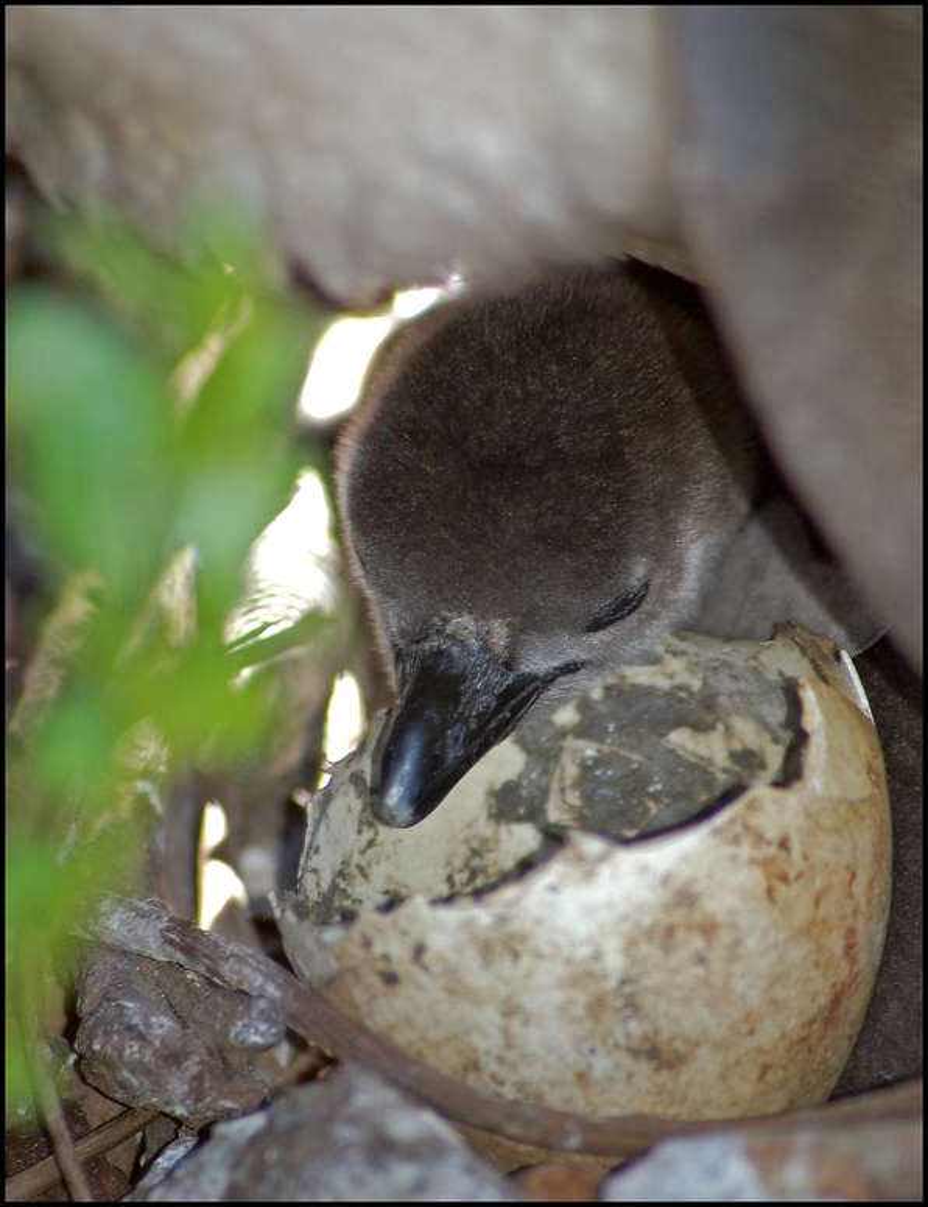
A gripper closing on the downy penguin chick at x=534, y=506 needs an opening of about 63mm.
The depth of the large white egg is 155mm.
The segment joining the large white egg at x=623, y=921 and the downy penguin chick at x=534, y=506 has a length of 47mm.
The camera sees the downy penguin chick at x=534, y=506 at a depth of 184mm.
